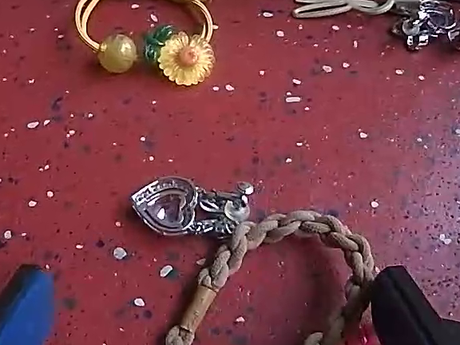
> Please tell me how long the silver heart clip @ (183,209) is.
It's about 3.4 cm long.
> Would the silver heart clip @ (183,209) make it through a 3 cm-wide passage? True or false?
True
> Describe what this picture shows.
Several cord accessories, including a yellow loop with a flower and bead and a braided tan cord with a silver heart charm, lie on a speckled surface between the tips of a gripper.
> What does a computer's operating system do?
It manages the computer's hardware and lets other programs run.
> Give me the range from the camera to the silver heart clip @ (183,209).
Maybe 13.9 cm.
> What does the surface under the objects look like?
It is a red surface speckled with white and dark flecks.
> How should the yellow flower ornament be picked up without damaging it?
Lift it gently by its cord loop rather than squeezing the petals.
